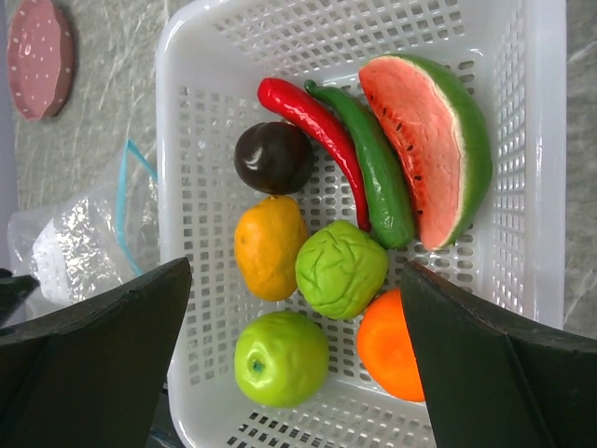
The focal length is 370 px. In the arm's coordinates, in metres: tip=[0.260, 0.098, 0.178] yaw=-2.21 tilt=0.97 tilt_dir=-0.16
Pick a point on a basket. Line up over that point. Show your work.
Basket: pixel (505, 46)
Where the gripper would land: (408, 239)
Offset right in the image ≈ 0.061 m
Offset up in the image ≈ 0.115 m
Image right, in the arm's axes = (cos(yaw), sin(yaw)) = (cos(-2.21), sin(-2.21)) = (-0.597, -0.803)
Image up, in the arm's axes = (-sin(yaw), cos(yaw)) = (0.803, -0.597)
Move = offset right · image right + offset up · image up = 0.061 · (-0.597, -0.803) + 0.115 · (0.803, -0.597) = (0.056, -0.118) m
Goal = tip + move = (0.260, 0.098) + (0.056, -0.118) = (0.316, -0.020) m
Length of the move = √(0.056² + (-0.118)²) = 0.131 m
Lined up before the move (within 0.02 m)? 0.131 ≥ 0.02, so no
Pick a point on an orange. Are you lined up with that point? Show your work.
Orange: pixel (384, 347)
Where the gripper would land: (408, 239)
Offset right in the image ≈ -0.003 m
Offset up in the image ≈ -0.070 m
Image right, in the arm's axes = (cos(yaw), sin(yaw)) = (cos(-2.21), sin(-2.21)) = (-0.597, -0.803)
Image up, in the arm's axes = (-sin(yaw), cos(yaw)) = (0.803, -0.597)
Move = offset right · image right + offset up · image up = -0.003 · (-0.597, -0.803) + (-0.070) · (0.803, -0.597) = (-0.054, 0.044) m
Goal = tip + move = (0.260, 0.098) + (-0.054, 0.044) = (0.206, 0.142) m
Length of the move = √((-0.054)² + 0.044²) = 0.070 m
Lined up (within 0.02 m)? 0.070 ≥ 0.02, so no
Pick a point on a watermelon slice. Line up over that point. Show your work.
Watermelon slice: pixel (432, 120)
Where the gripper would land: (408, 239)
Offset right in the image ≈ 0.020 m
Offset up in the image ≈ 0.079 m
Image right, in the arm's axes = (cos(yaw), sin(yaw)) = (cos(-2.21), sin(-2.21)) = (-0.597, -0.803)
Image up, in the arm's axes = (-sin(yaw), cos(yaw)) = (0.803, -0.597)
Move = offset right · image right + offset up · image up = 0.020 · (-0.597, -0.803) + 0.079 · (0.803, -0.597) = (0.051, -0.063) m
Goal = tip + move = (0.260, 0.098) + (0.051, -0.063) = (0.311, 0.035) m
Length of the move = √(0.051² + (-0.063)²) = 0.081 m
Lined up before the move (within 0.02 m)? 0.081 ≥ 0.02, so no
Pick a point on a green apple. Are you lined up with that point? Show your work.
Green apple: pixel (281, 357)
Where the gripper would land: (408, 239)
Offset right in the image ≈ -0.081 m
Offset up in the image ≈ -0.090 m
Image right, in the arm's axes = (cos(yaw), sin(yaw)) = (cos(-2.21), sin(-2.21)) = (-0.597, -0.803)
Image up, in the arm's axes = (-sin(yaw), cos(yaw)) = (0.803, -0.597)
Move = offset right · image right + offset up · image up = -0.081 · (-0.597, -0.803) + (-0.090) · (0.803, -0.597) = (-0.024, 0.119) m
Goal = tip + move = (0.260, 0.098) + (-0.024, 0.119) = (0.236, 0.217) m
Length of the move = √((-0.024)² + 0.119²) = 0.121 m
Lined up (within 0.02 m)? 0.121 ≥ 0.02, so no
